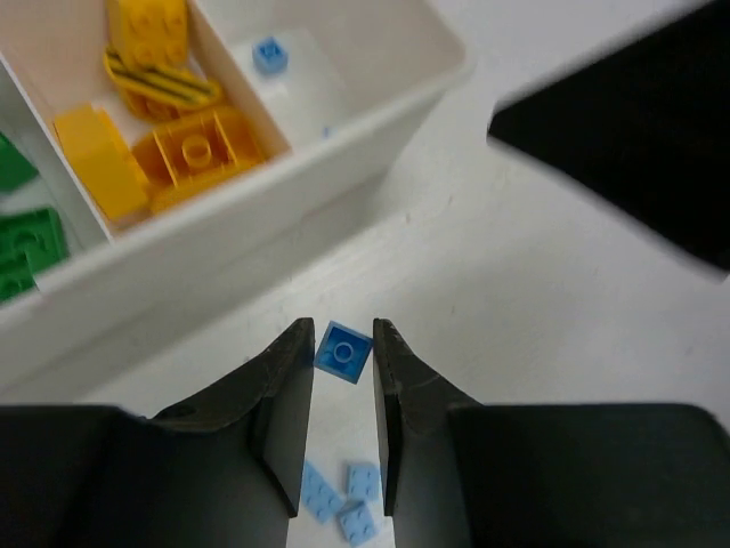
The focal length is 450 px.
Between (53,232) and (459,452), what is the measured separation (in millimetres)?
252

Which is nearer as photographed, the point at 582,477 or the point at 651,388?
the point at 582,477

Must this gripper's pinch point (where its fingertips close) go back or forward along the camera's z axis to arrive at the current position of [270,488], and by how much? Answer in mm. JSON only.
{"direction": "back", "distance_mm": 69}

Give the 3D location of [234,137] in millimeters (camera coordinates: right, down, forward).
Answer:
(-67, -72, 223)

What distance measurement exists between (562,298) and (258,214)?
0.200 meters

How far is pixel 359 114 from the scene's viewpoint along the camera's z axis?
11.27 inches

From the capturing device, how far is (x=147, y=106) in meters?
0.239

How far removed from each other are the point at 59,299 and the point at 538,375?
247 mm

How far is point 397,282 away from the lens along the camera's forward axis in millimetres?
268

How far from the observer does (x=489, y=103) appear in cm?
31.4

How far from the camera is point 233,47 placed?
27.8 centimetres

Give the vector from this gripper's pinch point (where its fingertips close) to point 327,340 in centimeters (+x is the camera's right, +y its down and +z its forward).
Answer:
(-0.7, 0.4, 0.0)

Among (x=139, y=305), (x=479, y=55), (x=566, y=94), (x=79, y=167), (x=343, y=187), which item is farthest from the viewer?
(x=479, y=55)

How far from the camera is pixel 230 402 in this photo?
0.079 metres

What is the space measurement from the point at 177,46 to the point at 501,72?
0.220 metres

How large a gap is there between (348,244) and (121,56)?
0.498 ft

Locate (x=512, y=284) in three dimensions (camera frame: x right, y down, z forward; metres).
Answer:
(0.092, 0.003, 0.282)

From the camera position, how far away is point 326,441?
0.238 metres

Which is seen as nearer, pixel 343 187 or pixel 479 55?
pixel 343 187

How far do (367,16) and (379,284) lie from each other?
0.147 m

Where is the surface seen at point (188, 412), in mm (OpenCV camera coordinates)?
(-29, 21, 72)

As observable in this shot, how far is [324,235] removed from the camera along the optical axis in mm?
266

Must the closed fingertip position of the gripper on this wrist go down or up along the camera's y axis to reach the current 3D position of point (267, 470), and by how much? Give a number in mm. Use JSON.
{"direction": "down", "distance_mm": 17}

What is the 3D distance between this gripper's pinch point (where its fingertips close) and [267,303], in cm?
11.2

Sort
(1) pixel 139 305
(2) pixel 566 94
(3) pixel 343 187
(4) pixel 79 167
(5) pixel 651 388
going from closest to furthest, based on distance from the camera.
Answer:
(2) pixel 566 94
(4) pixel 79 167
(1) pixel 139 305
(3) pixel 343 187
(5) pixel 651 388

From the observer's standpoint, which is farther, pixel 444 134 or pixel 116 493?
pixel 444 134

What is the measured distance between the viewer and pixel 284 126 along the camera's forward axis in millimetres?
274
